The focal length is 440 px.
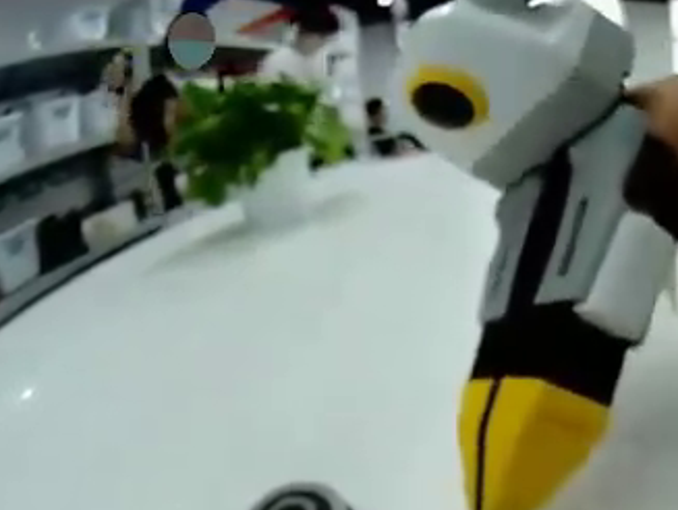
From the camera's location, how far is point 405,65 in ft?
0.463

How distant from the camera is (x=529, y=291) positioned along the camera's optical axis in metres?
0.135

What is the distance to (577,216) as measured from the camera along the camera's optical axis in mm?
113

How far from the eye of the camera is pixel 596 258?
0.098m

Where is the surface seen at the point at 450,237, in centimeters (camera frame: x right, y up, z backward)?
(12.8, 2.2, -50.2)

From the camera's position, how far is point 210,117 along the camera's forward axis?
0.743 m

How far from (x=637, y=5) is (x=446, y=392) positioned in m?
5.393

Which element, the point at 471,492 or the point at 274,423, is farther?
the point at 274,423

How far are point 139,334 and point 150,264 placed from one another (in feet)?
1.353

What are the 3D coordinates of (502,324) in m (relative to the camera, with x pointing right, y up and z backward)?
(0.054, -0.022, -0.137)

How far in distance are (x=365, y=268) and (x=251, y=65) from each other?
11.434ft

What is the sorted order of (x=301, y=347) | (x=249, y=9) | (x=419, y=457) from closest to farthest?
(x=419, y=457)
(x=301, y=347)
(x=249, y=9)

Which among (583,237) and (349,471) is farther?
(349,471)

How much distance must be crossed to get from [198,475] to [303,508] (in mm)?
89

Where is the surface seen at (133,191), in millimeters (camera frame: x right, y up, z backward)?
(-1414, 488, -2771)

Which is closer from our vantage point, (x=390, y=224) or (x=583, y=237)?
(x=583, y=237)

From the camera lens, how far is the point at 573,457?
93mm

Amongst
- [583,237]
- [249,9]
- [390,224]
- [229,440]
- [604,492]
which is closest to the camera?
[583,237]

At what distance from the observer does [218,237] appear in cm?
86.7

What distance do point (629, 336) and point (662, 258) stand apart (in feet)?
0.076

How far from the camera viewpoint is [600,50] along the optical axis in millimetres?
109

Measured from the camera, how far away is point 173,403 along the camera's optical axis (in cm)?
27.9

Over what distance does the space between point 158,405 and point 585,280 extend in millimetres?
282
